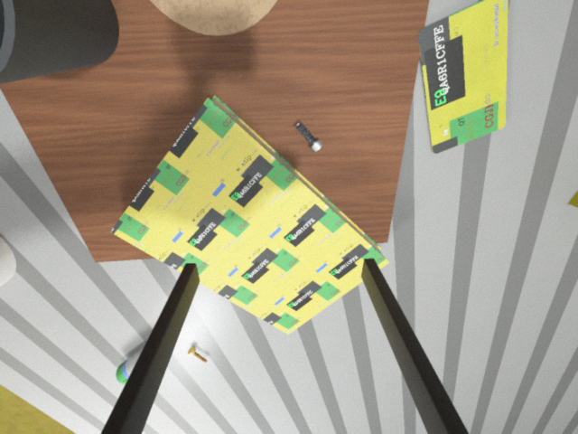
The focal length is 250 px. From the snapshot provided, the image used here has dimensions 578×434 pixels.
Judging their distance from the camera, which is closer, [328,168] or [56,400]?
[328,168]

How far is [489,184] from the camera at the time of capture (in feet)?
0.712

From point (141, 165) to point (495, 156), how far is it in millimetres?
282

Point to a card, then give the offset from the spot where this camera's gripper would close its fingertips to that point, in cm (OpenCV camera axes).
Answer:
(465, 73), offset (12.3, -11.7, 7.8)

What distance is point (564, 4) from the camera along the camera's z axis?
158 mm

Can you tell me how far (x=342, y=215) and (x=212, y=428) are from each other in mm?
430

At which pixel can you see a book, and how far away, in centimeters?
(247, 222), 19.9 centimeters

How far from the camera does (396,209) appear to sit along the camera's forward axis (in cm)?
22.5

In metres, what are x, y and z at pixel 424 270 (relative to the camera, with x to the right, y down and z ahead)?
(0.141, 0.056, 0.262)

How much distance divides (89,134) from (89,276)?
144 mm

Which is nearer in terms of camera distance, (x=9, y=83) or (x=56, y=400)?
(x=9, y=83)

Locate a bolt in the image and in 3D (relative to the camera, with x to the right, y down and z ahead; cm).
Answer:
(309, 136), at (1.5, -5.8, 18.2)

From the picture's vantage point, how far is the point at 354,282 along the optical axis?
0.771ft

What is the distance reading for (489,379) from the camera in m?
0.374

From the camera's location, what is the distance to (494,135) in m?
0.196

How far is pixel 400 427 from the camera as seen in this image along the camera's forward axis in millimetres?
439

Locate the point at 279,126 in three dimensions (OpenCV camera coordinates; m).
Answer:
(-0.007, -0.066, 0.184)

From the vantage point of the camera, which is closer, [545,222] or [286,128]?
[286,128]

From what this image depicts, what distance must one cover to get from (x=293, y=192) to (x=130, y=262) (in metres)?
0.176

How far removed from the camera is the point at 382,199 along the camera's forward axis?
217 millimetres
